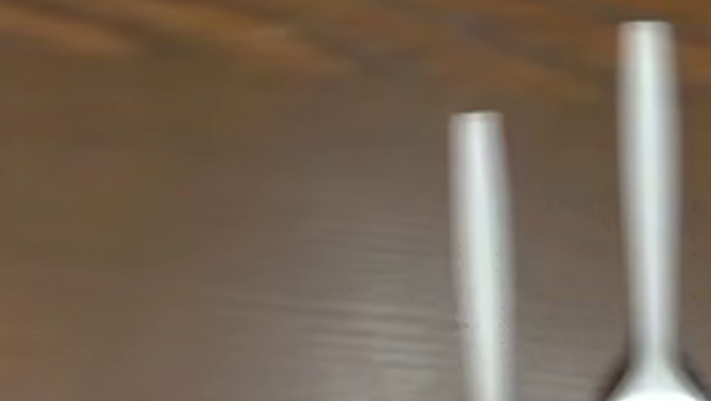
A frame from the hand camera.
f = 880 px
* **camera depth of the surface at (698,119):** 24.5 centimetres
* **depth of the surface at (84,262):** 28.6 centimetres
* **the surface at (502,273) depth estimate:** 26.3 centimetres
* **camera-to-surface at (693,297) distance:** 25.5 centimetres
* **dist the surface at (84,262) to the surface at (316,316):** 7.1 centimetres
